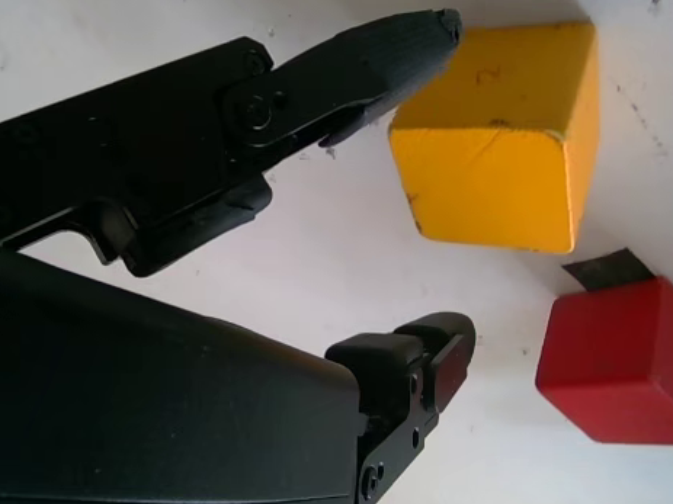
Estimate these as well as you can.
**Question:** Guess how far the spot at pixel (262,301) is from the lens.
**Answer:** Estimated at 396 millimeters.

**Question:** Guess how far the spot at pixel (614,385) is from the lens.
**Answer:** Estimated at 210 millimeters.

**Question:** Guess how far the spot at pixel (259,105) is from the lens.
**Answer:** Estimated at 90 millimeters.

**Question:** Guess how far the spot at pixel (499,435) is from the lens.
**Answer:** Estimated at 398 millimeters.

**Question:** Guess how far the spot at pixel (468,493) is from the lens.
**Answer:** Estimated at 512 millimeters.

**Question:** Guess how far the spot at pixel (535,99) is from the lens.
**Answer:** Estimated at 141 millimeters.

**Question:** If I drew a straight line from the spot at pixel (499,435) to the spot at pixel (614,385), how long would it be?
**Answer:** Approximately 203 millimeters.

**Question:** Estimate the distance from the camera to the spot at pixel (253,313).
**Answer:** Its depth is about 416 millimeters.

